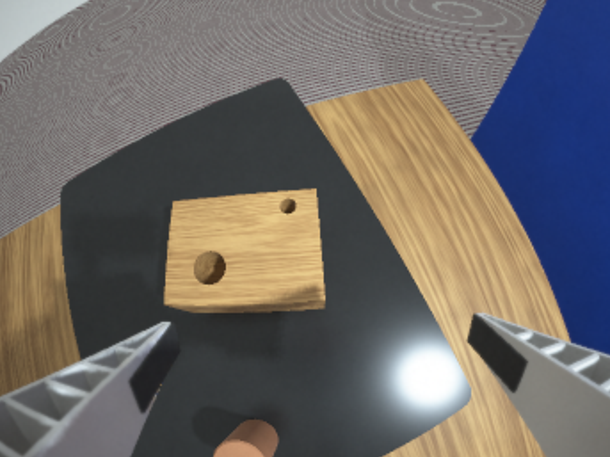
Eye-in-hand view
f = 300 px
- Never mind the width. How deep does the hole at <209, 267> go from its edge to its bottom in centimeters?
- roughly 3.3 cm
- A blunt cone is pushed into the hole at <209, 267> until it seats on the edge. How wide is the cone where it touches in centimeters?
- roughly 2.6 cm
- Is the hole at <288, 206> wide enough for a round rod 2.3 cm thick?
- no
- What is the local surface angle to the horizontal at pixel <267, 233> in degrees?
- roughly 0 degrees
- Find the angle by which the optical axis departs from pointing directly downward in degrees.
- roughly 21 degrees
